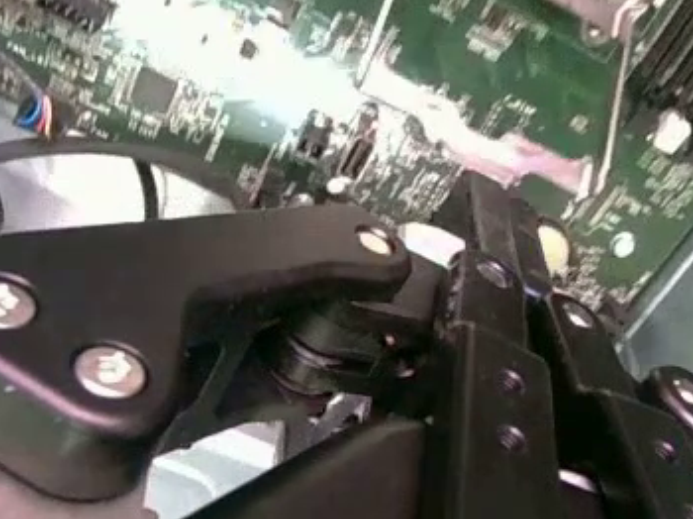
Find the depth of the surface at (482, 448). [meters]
0.078 meters
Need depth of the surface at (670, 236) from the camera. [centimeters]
24.1 centimeters
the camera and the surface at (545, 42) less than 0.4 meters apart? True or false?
true
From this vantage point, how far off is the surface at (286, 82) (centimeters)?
22.5 centimeters
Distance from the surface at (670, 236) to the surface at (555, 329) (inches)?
5.6 inches
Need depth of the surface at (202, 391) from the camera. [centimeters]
9.9 centimeters
